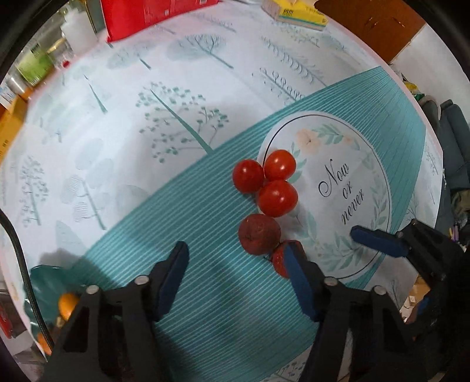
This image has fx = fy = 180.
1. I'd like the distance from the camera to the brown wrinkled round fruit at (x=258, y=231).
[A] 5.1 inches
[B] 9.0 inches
A
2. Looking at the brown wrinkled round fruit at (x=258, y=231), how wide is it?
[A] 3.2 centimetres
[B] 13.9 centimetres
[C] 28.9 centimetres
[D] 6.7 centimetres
A
